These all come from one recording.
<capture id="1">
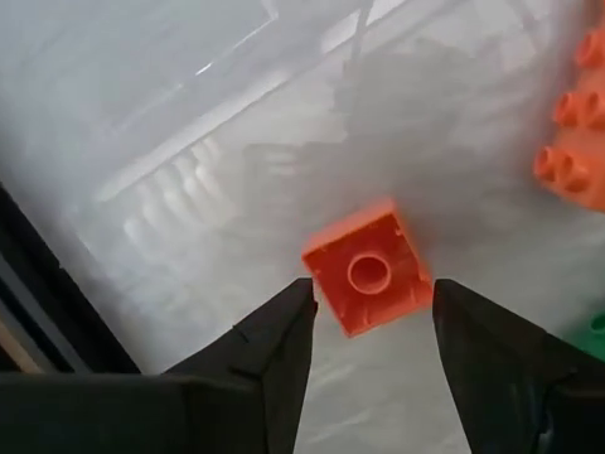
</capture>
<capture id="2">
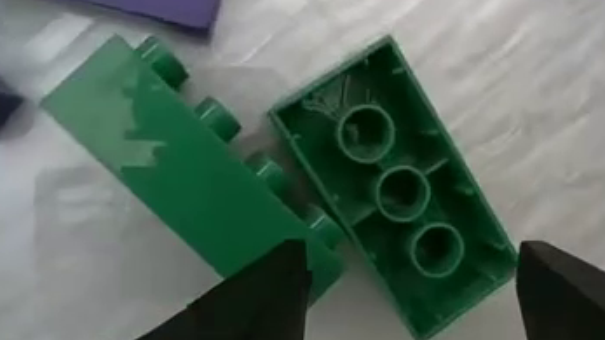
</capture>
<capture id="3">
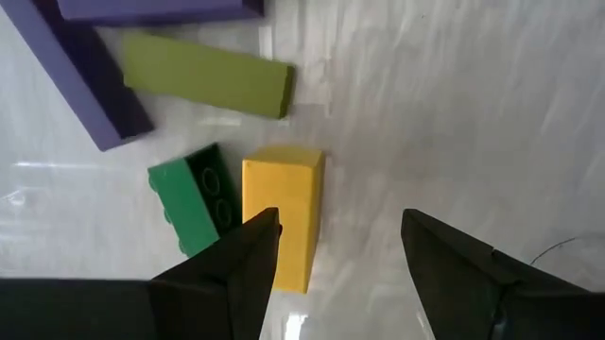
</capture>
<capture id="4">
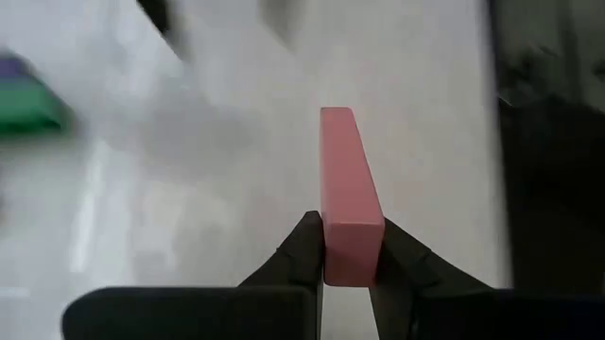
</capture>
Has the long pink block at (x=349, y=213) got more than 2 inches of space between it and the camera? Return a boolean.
true
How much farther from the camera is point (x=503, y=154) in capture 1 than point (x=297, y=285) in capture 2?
1.1 inches
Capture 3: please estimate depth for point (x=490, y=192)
about 5.6 inches
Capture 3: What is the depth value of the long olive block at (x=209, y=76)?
about 5.1 inches
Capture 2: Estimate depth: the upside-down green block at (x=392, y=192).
about 5.2 inches
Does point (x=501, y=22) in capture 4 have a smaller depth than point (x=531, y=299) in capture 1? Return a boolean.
false
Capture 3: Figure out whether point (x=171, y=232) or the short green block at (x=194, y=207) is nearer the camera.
the short green block at (x=194, y=207)
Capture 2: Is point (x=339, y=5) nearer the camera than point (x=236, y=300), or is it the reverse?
point (x=236, y=300)
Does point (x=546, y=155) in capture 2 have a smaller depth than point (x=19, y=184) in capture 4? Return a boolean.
true
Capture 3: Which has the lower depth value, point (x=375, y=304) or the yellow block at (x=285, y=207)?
the yellow block at (x=285, y=207)
